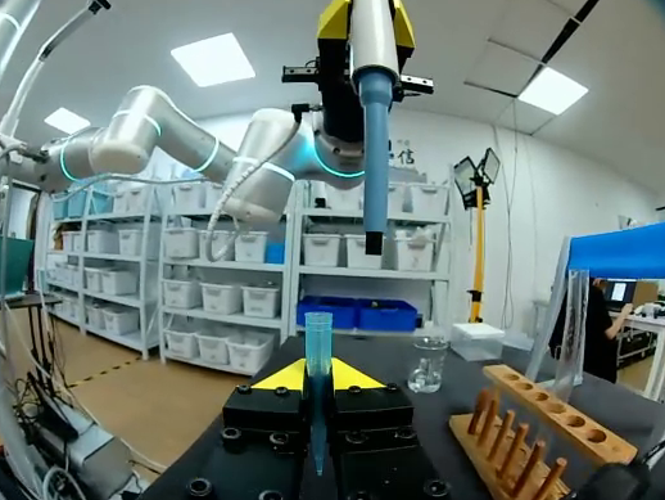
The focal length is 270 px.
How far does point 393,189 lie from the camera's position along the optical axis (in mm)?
1960

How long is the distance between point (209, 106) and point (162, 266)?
6.001 feet

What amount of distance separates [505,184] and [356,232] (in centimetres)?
170.5

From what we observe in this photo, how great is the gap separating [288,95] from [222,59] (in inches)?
32.78

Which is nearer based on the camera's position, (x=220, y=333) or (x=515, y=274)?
(x=220, y=333)

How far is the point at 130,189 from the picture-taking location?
210.0 centimetres

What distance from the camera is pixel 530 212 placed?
7.762 feet

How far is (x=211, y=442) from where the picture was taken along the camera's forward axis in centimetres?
21.7

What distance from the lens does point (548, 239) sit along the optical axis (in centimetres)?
232.2

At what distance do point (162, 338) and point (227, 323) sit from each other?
64.2 cm

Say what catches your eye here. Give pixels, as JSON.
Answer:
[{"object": "glass beaker", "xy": [426, 364]}]

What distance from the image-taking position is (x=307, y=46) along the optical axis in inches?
67.34

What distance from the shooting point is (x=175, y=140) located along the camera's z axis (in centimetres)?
49.2

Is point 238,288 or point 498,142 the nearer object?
point 238,288

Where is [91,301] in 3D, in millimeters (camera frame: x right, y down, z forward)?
(-2905, 583, 2268)

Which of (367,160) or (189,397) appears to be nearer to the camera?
(367,160)

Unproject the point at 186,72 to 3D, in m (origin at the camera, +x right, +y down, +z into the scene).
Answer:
(-1.321, -1.677, 1.854)

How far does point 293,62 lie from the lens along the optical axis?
1902mm
